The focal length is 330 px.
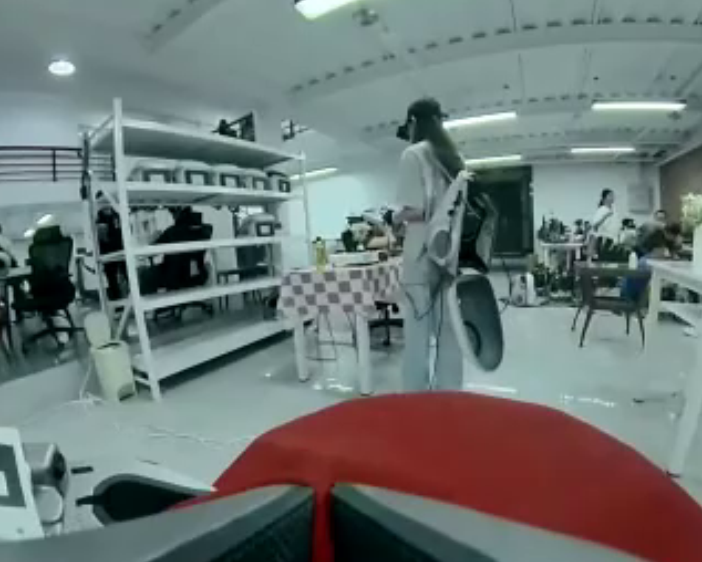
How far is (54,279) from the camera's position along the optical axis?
2.650 meters

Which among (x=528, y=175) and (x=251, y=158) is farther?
(x=528, y=175)

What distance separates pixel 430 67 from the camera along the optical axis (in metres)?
3.270

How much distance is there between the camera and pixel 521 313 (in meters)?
3.754

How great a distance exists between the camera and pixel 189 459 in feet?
4.549

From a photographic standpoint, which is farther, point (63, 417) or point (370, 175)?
point (370, 175)

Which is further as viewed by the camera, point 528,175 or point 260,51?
point 528,175

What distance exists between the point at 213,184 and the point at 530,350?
115.62 inches

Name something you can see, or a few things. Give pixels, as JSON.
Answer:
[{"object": "tablecloth", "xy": [494, 476]}, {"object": "standing person", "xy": [432, 251]}]

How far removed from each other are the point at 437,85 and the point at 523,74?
3.436ft

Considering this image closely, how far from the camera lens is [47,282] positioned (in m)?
2.630

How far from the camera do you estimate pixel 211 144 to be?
2.587 metres

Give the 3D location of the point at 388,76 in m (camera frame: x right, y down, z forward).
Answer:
(0.440, -2.254, 3.447)

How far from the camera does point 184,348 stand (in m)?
2.520

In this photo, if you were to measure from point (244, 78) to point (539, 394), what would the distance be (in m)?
4.108

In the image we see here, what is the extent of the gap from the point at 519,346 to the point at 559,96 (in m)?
3.674

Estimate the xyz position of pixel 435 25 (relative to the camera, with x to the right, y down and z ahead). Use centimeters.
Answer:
(81.4, -238.8, 275.5)

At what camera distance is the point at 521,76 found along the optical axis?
11.823 ft
